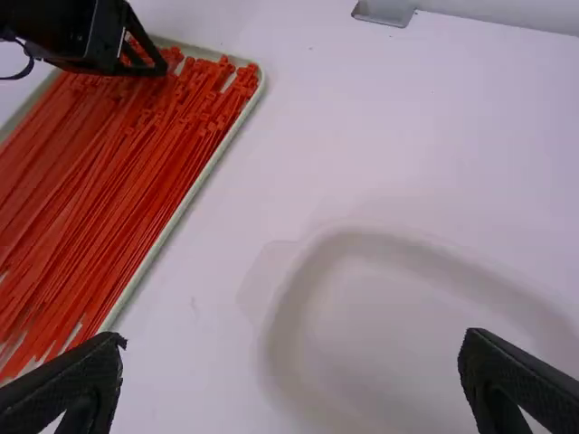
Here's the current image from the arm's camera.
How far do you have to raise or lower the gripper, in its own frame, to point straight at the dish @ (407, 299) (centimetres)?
It's 9.4 cm down.
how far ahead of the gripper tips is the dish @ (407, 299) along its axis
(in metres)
About 0.140 m along the axis.
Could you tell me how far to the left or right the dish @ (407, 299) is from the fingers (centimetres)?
About 8.5 cm to the right, I think.
